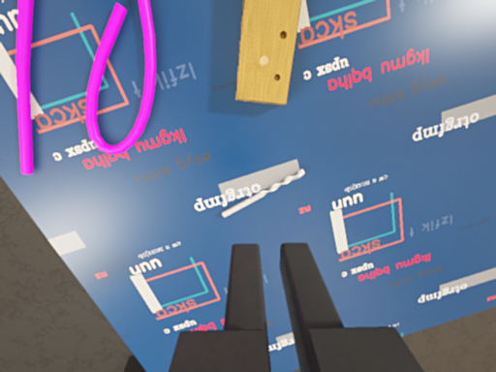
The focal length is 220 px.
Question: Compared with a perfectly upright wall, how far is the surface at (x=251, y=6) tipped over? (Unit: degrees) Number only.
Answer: 90

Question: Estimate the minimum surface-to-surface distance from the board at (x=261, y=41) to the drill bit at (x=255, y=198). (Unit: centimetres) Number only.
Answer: 5

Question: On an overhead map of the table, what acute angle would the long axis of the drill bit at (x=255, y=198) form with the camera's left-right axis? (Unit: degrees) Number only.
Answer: 28

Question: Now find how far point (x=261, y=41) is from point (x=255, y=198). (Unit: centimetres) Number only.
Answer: 10

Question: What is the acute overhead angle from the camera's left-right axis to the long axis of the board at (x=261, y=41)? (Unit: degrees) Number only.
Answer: 84

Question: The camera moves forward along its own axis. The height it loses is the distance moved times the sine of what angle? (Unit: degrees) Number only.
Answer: 70

